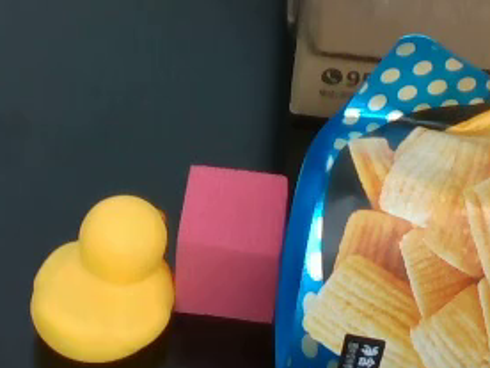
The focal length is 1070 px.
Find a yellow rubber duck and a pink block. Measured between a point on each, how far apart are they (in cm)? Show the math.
Yellow rubber duck: pixel (105, 285), depth ≈ 32.4 cm
Pink block: pixel (231, 232), depth ≈ 32.7 cm
Difference across the image ≈ 4.1 cm
Depth difference = 32.7 − 32.4 = 0.3 cm
Distance = √(difference across the image² + depth difference²) = √(4.1² + 0.3²) = 4.1 cm
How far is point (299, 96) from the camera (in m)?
0.419
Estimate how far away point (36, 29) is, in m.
0.457
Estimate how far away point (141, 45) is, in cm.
45.6
